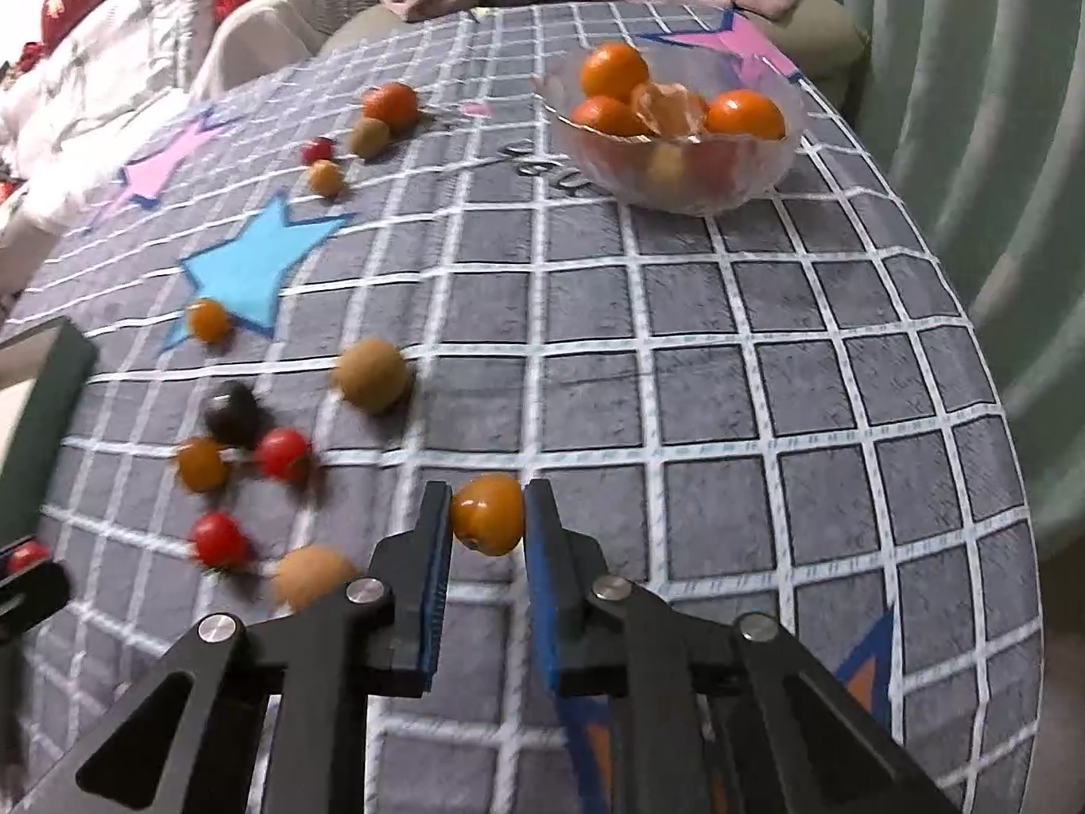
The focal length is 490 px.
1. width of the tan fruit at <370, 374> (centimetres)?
2.5 centimetres
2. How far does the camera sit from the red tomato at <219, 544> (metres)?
0.141 metres
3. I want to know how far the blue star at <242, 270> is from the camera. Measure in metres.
0.250 metres
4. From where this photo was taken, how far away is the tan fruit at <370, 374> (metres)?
0.161 metres
